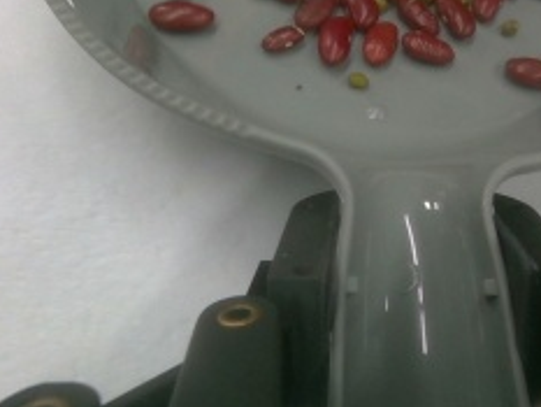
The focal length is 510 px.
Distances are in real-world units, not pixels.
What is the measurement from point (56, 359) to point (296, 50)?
0.086m

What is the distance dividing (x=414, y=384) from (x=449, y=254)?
0.071 ft

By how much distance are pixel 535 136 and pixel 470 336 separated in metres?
0.058

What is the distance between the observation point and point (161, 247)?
0.400ft

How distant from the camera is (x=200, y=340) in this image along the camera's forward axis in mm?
66

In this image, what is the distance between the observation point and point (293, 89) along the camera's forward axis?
0.382ft

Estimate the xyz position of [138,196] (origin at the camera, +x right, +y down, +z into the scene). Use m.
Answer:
(-0.031, -0.002, 0.127)

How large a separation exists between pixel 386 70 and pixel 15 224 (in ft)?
0.307

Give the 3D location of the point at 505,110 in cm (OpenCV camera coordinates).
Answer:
(5.8, -2.3, 11.8)

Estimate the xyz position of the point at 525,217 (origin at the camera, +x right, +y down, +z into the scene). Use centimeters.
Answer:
(4.4, 0.2, 8.0)

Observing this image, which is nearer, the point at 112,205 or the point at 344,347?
the point at 344,347

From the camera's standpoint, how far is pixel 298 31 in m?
0.123

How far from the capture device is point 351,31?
0.417 feet

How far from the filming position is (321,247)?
79mm

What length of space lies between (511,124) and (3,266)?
0.120 meters

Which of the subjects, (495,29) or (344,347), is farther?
(495,29)

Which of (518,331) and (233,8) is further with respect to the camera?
(233,8)

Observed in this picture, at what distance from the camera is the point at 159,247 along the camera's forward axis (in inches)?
4.80

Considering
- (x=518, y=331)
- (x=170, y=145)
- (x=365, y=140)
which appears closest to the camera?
(x=518, y=331)

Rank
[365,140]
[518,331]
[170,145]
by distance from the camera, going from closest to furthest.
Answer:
[518,331] < [365,140] < [170,145]

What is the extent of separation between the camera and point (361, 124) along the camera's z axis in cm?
11.3

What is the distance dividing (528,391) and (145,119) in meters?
0.107

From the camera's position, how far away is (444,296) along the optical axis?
74 mm
